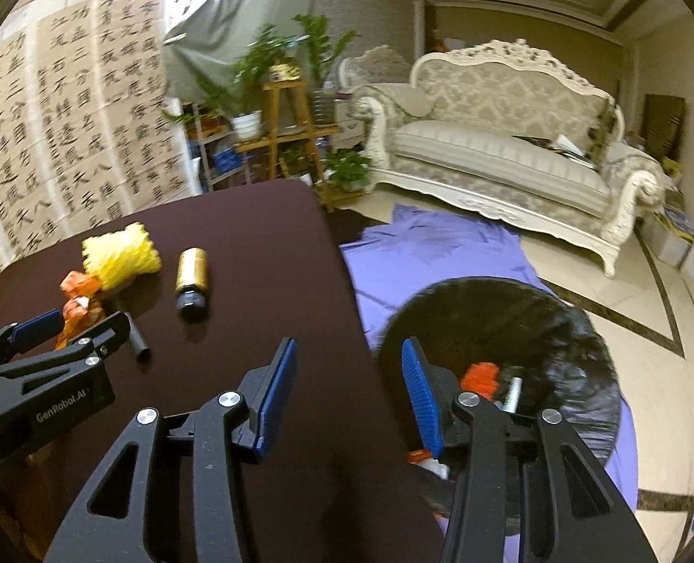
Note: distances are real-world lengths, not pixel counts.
Between the spot at pixel <560, 282> and the spot at pixel <386, 192>, the distance is 1.18 m.
The depth of the spot at pixel <408, 200> is 1.68 m.
The range from the camera to the spot at pixel <386, 192> is 1.77 m.
Measured point to point, the spot at pixel <348, 326> and the spot at pixel <350, 132> are 2.65 m apart.
The photo places the spot at pixel <348, 326> at a depth of 0.18 m.
Seen from the camera, of the spot at pixel <161, 303> and the spot at pixel <360, 135> the further one is the spot at pixel <360, 135>.
Straight-line distance, the spot at pixel <161, 303> to the spot at pixel <360, 135>: 2.80 m.
Between the spot at pixel <560, 282> and the spot at pixel <350, 132>, the one that lies farther from the camera is the spot at pixel <350, 132>.
